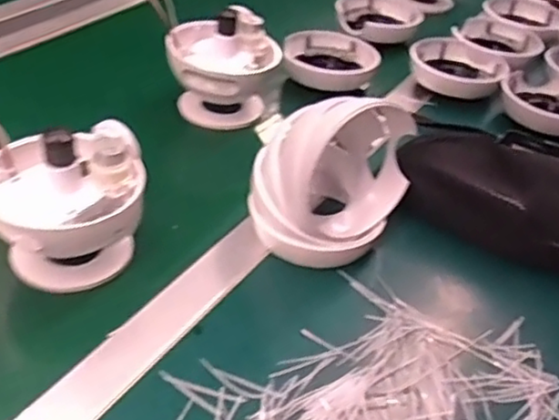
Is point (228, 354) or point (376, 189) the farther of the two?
point (376, 189)

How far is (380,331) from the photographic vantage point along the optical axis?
1.666 feet

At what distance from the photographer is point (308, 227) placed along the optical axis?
53.3cm

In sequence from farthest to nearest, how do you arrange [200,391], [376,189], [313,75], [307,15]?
[307,15], [313,75], [376,189], [200,391]

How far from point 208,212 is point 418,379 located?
37.9 cm

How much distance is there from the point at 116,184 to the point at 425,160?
280 mm

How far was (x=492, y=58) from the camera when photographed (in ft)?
2.820

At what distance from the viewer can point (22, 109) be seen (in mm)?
843

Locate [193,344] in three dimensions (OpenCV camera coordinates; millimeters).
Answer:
(-62, 97, 481)

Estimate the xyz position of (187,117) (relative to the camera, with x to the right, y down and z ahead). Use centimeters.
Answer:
(-10.3, -10.3, 75.3)

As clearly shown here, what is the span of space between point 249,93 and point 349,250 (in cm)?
29.4

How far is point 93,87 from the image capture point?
79.7 cm

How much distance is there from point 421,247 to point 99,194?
0.300 m

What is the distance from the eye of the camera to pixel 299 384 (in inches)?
18.10

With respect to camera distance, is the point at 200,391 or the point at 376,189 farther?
the point at 376,189

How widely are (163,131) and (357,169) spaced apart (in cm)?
26.3

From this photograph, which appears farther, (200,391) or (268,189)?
(268,189)

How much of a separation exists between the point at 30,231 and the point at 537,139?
0.528 meters

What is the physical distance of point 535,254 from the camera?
596mm

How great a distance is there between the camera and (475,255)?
0.616 metres

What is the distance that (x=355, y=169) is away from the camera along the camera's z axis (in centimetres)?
61.2

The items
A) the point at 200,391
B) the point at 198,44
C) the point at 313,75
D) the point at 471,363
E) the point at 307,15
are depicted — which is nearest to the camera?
the point at 200,391

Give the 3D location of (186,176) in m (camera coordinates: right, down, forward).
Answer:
(-0.106, -0.038, 0.768)
